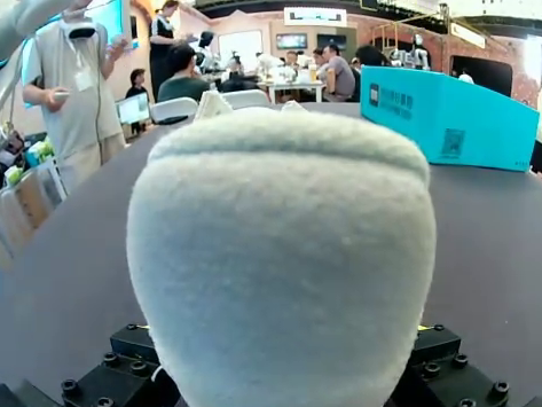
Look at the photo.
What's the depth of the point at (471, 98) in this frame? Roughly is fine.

0.24 m from the camera.

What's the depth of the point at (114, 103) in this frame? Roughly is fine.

0.92 m from the camera.

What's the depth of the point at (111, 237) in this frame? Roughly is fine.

0.22 m from the camera.

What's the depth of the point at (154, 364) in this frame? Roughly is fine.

0.06 m from the camera.

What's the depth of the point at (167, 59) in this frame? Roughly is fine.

1.50 m from the camera.

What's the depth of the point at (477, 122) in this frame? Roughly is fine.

0.26 m from the camera.

